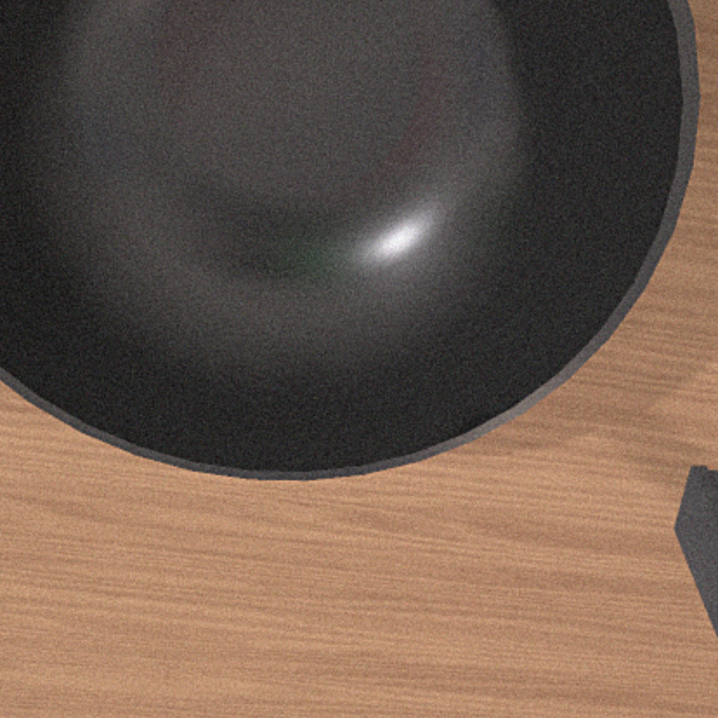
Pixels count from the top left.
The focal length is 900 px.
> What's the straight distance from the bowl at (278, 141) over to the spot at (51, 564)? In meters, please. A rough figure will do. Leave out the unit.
0.18
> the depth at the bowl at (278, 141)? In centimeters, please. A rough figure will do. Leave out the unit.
22
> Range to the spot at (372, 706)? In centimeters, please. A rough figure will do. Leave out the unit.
38
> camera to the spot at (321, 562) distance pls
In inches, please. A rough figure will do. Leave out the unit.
13
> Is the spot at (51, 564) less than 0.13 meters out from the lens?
no
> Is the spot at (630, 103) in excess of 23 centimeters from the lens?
no
